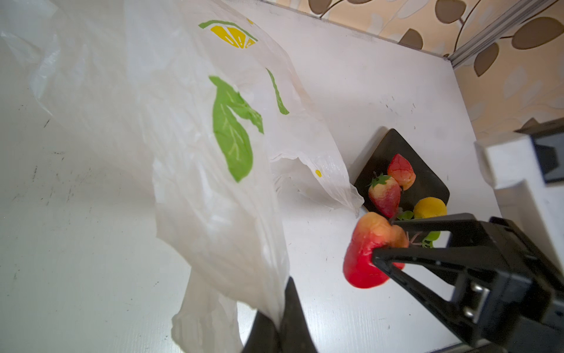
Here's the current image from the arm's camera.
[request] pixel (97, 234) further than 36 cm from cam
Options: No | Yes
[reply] No
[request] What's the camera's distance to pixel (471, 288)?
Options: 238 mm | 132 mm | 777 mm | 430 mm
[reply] 132 mm
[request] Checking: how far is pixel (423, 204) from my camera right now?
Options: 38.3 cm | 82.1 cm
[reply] 38.3 cm
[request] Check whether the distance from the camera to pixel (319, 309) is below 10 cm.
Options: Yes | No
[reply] No
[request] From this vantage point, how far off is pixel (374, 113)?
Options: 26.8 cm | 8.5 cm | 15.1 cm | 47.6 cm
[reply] 47.6 cm
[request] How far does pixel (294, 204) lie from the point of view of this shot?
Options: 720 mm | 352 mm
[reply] 352 mm
